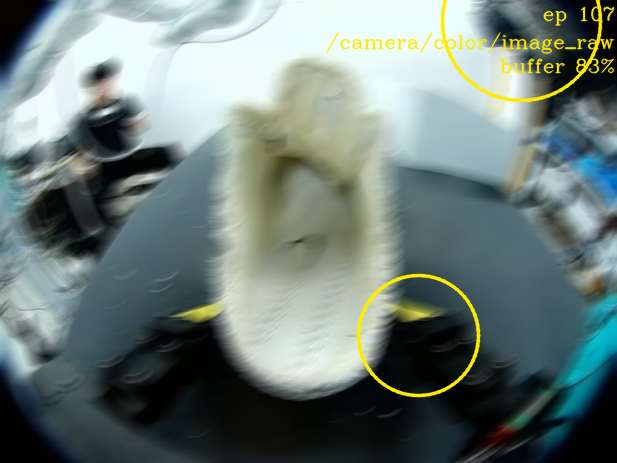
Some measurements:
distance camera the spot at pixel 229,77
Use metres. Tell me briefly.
Around 1.115 m.

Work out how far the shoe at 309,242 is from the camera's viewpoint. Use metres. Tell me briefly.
Around 0.146 m.

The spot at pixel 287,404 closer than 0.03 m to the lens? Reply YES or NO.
NO

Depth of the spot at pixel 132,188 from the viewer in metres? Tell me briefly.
I'd say 1.562 m.

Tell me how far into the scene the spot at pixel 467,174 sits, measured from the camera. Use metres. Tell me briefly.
Estimated at 0.325 m.

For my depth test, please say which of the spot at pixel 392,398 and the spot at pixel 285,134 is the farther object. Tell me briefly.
My answer is the spot at pixel 285,134.

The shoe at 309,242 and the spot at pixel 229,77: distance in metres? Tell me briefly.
The distance is about 1.554 m.

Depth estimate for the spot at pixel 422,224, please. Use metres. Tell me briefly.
Depth: 0.192 m.

